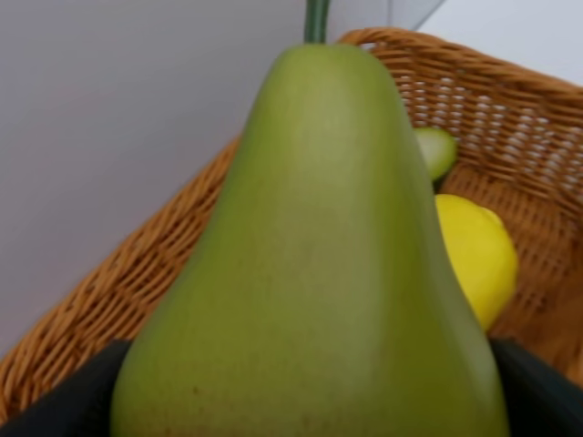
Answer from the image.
The vector from the surface at (119, 122) to the surface at (102, 58) has a length of 3.9 centimeters.
A string stretched from the surface at (551, 314) to the surface at (118, 204) would measure 24.7 centimeters.
The z-distance from the camera to the surface at (124, 229) is 34.5 centimeters.
Relative to the camera, the surface at (102, 58) sits at a depth of 28.2 centimeters.
